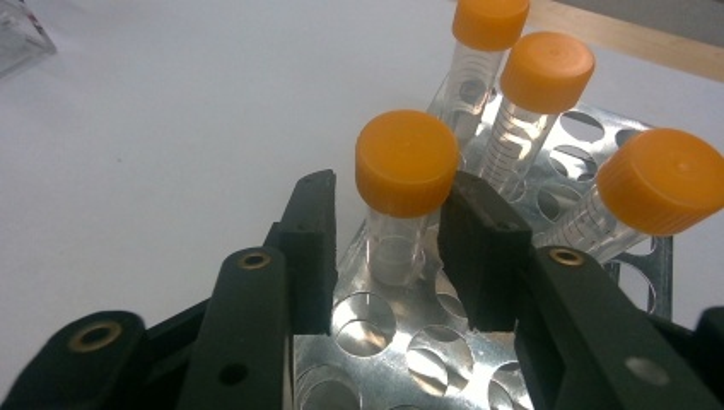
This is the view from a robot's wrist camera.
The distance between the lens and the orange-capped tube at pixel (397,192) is 70 millimetres.
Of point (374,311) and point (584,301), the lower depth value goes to point (584,301).
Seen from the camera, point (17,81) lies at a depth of 254 millimetres.
